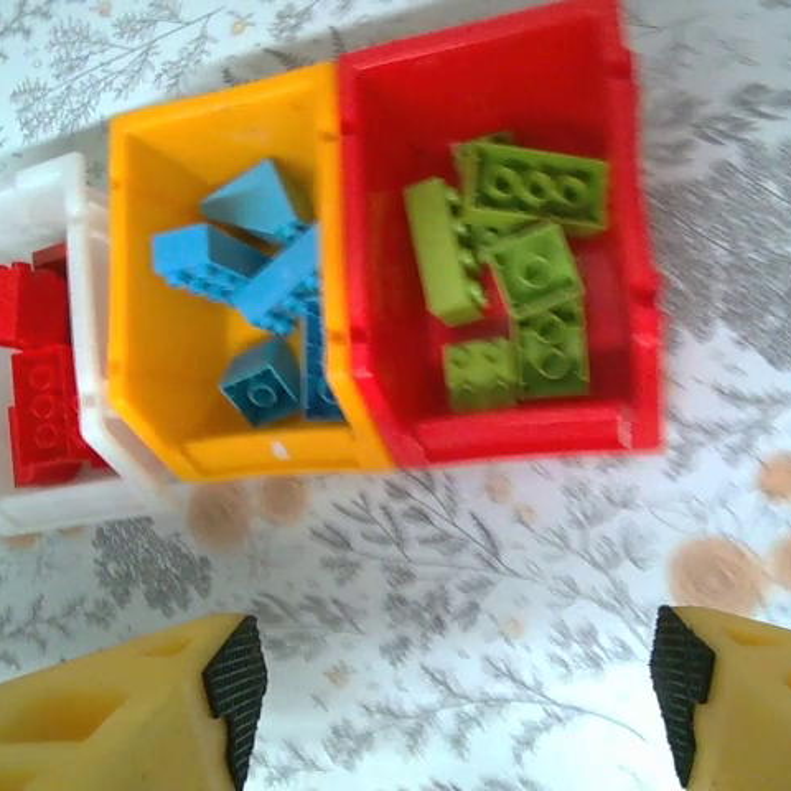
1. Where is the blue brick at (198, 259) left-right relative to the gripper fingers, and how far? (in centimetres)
Left 11.7 centimetres.
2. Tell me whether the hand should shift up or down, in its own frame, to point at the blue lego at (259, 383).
Down.
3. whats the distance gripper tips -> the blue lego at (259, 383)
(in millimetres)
259 millimetres.
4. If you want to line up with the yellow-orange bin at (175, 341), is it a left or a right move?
Left.
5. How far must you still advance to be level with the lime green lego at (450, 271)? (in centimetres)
22.4 centimetres.
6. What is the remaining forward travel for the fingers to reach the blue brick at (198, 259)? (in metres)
0.229 metres.
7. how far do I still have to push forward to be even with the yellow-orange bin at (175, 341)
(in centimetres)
23.0 centimetres.
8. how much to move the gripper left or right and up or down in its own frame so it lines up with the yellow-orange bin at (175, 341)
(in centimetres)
Left 13.5 centimetres; down 3.9 centimetres.
